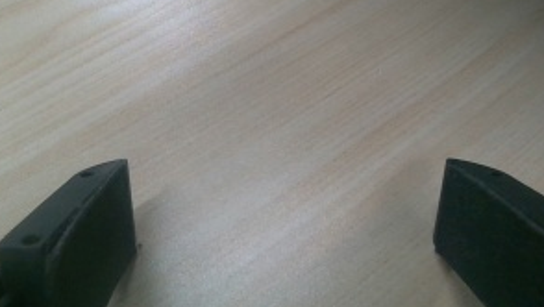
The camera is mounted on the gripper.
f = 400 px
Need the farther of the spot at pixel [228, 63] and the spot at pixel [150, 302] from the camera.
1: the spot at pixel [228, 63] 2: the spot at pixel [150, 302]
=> 1
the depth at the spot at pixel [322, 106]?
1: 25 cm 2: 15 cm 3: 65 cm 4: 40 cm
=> 2
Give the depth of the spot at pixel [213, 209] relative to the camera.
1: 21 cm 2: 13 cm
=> 2
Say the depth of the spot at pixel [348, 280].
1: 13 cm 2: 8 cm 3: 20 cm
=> 1
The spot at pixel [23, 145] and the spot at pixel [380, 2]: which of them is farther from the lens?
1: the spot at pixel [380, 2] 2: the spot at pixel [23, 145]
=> 1
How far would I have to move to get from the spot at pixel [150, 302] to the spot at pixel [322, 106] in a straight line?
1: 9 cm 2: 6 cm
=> 1
